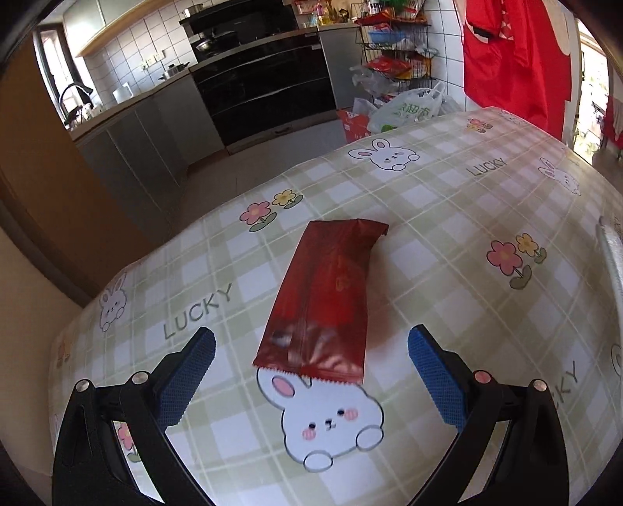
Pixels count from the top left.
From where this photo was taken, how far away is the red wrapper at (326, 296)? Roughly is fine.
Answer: approx. 16 cm
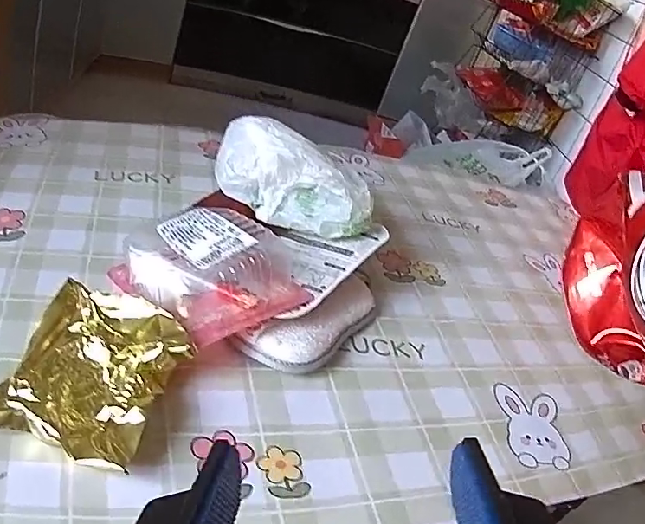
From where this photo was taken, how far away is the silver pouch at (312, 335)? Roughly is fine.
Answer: approx. 41 cm
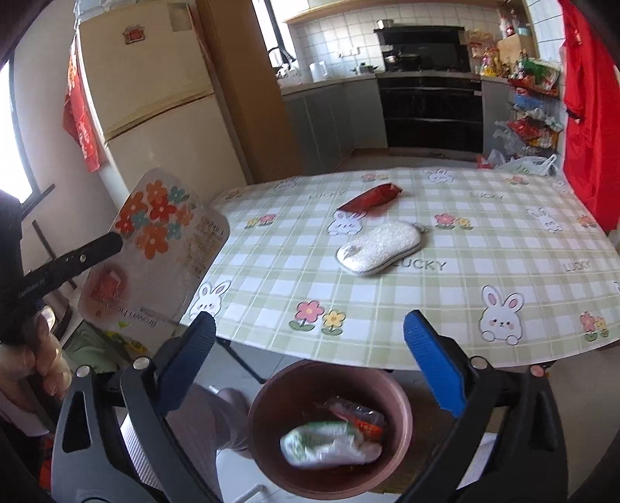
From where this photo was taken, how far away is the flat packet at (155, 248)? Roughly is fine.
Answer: approx. 19 cm
